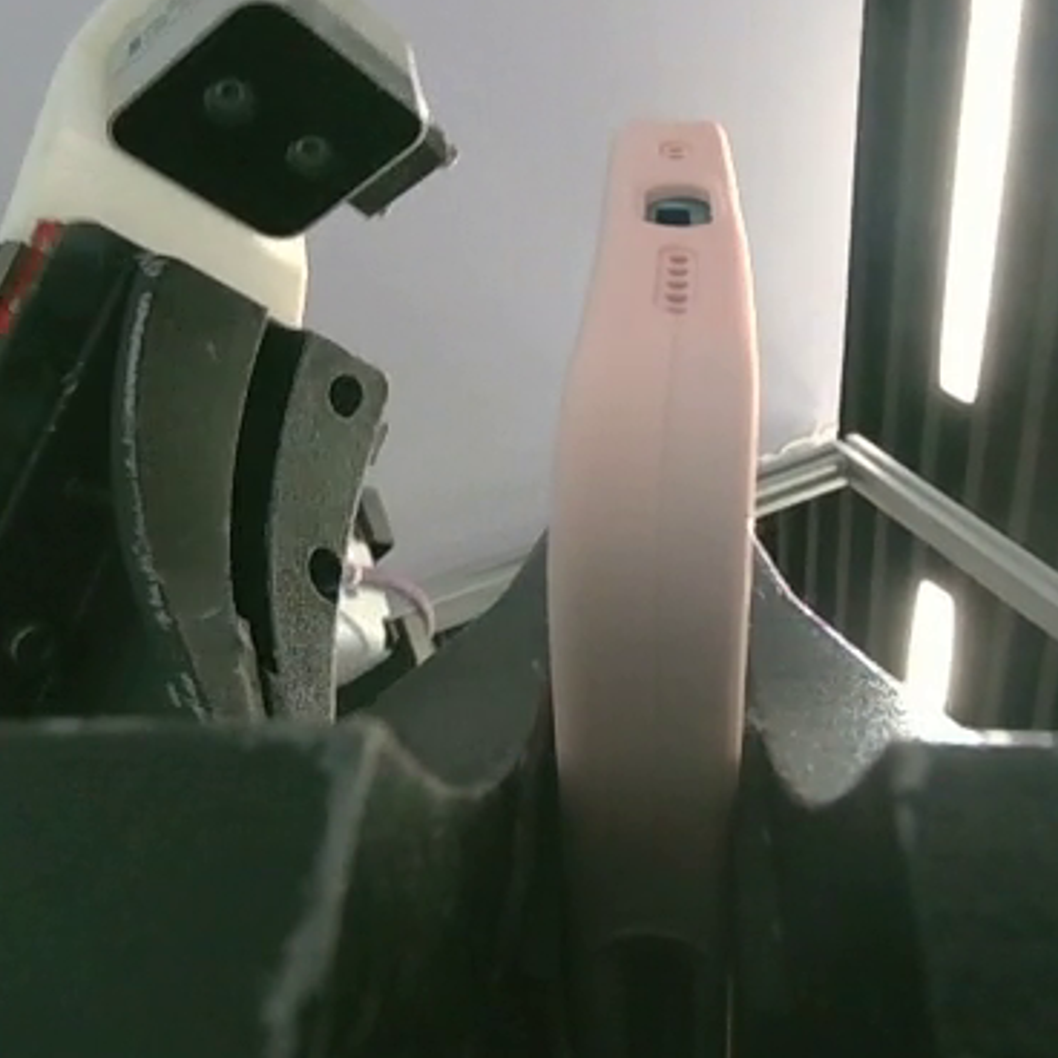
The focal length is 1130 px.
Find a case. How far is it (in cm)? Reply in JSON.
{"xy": [654, 530], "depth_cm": 7.2}
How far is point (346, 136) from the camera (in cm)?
20.7
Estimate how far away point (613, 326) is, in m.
0.081
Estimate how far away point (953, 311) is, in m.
2.506
